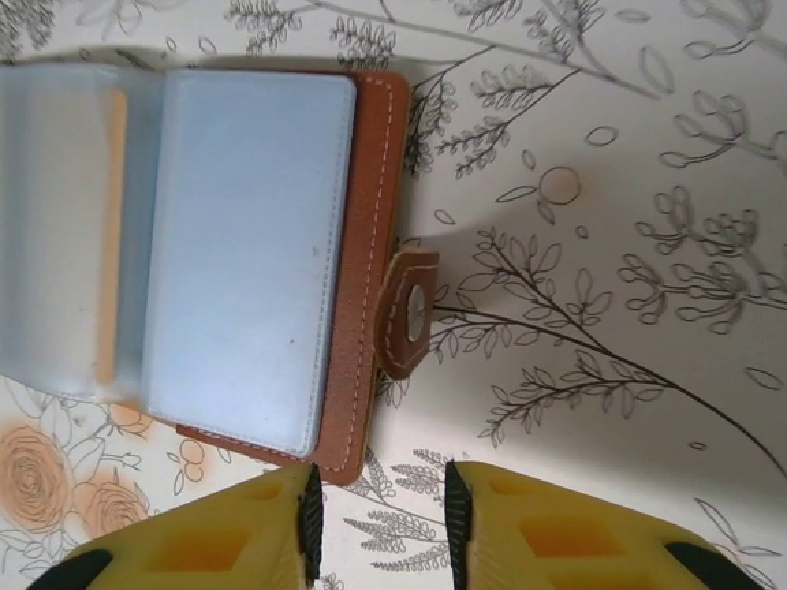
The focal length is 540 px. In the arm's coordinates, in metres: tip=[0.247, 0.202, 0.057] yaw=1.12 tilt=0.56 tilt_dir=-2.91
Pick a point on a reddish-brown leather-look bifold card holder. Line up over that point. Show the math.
Reddish-brown leather-look bifold card holder: pixel (250, 256)
Going straight down, the gripper lands at: (447, 420)
Gap right in the picture ≈ -0.048 m
Gap up in the picture ≈ 0.042 m
Picture right, in the arm's axes = (cos(yaw), sin(yaw)) = (cos(1.12), sin(1.12)) = (0.436, 0.900)
Picture up, in the arm's axes = (-sin(yaw), cos(yaw)) = (-0.900, 0.436)
Move = gap right · picture right + gap up · picture up = -0.048 · (0.436, 0.900) + 0.042 · (-0.900, 0.436) = (-0.059, -0.025) m
Goal = tip + move = (0.247, 0.202) + (-0.059, -0.025) = (0.188, 0.177) m
Length of the move = √((-0.059)² + (-0.025)²) = 0.064 m
Lined up before moving (within 0.02 m)? 0.064 ≥ 0.02, so no
